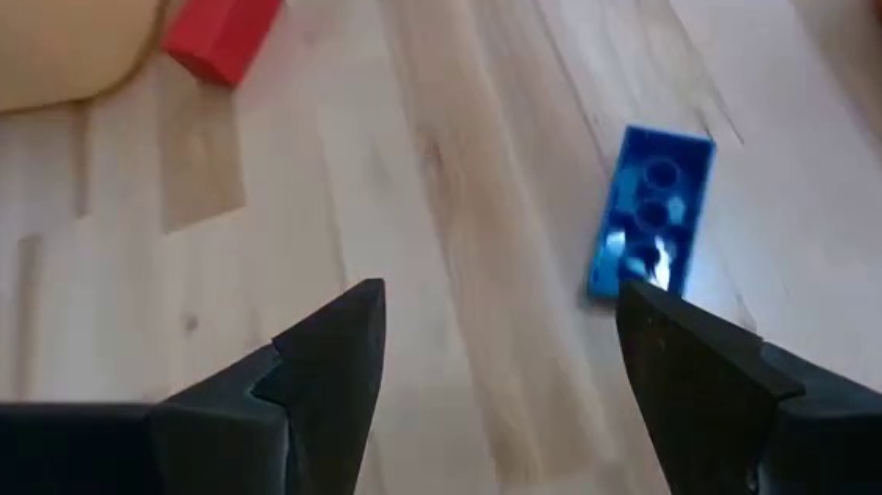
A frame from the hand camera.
how far is the red block @ (215, 35) in front of gripper along the direction its pointing
Answer:
16.8 centimeters
I need the approach-axis distance from the fingertips to the blue block @ (665, 158).
Answer:
8.7 centimeters
Is the blue block @ (665, 158) to the gripper's left or to its right?
Answer:
right
In the end effector's frame, what is the left/right and up/down move toward the red block @ (215, 35)?
Answer:
left: 12.6 centimeters, up: 5.2 centimeters
